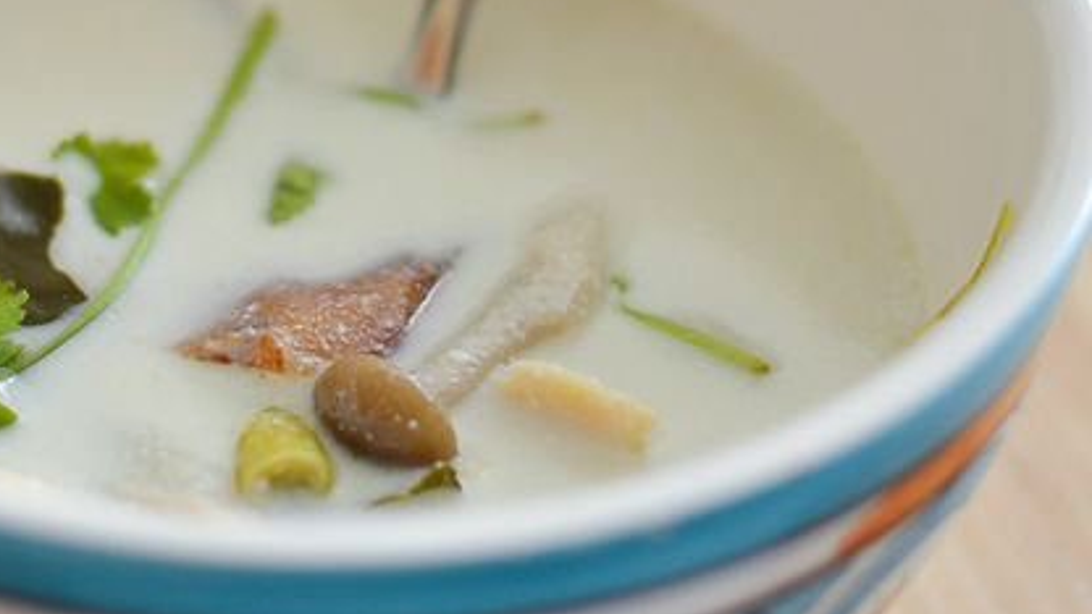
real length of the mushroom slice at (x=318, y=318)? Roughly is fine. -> I'd guess 1 inch.
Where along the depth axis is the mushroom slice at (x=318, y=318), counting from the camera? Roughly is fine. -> Roughly 13 inches from the viewpoint.
